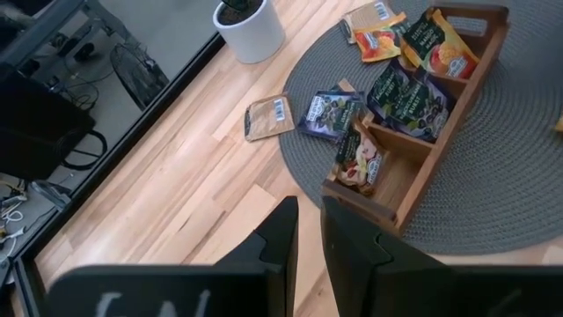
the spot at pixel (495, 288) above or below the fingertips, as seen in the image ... below
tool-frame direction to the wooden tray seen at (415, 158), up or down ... down
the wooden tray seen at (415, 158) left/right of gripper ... right
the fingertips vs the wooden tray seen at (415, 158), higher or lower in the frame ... lower
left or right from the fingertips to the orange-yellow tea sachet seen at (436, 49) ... right
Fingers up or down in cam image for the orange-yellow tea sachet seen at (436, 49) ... up
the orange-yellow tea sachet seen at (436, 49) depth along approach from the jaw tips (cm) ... 22.9
